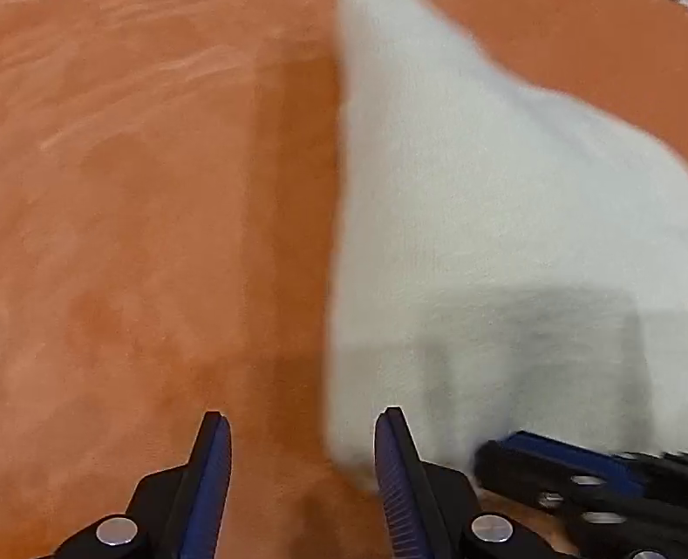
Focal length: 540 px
Does the gap between the lens and the point at (250, 422) exceed 0.42 meters? -> No
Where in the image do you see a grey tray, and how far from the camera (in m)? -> I can't answer that: there isn't a grey tray in the photo.
The point at (332, 216) — depth? Reply in plain English. -> The distance from the camera to the point at (332, 216) is 0.29 meters.
